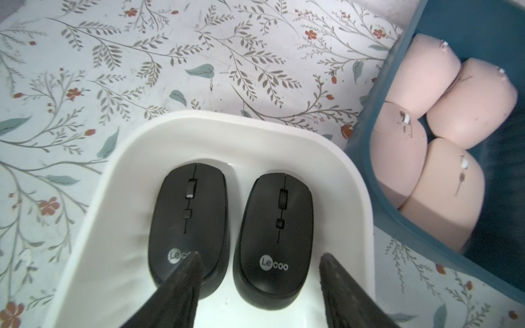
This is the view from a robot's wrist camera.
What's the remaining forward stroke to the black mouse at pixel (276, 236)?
approximately 4.2 centimetres
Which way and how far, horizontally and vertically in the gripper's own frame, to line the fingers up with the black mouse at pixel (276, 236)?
right: 1.2 centimetres and down: 2.6 centimetres
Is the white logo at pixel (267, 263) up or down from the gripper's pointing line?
down
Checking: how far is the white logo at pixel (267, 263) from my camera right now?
approximately 13.7 centimetres
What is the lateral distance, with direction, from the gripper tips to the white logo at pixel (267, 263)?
right: 0.4 centimetres
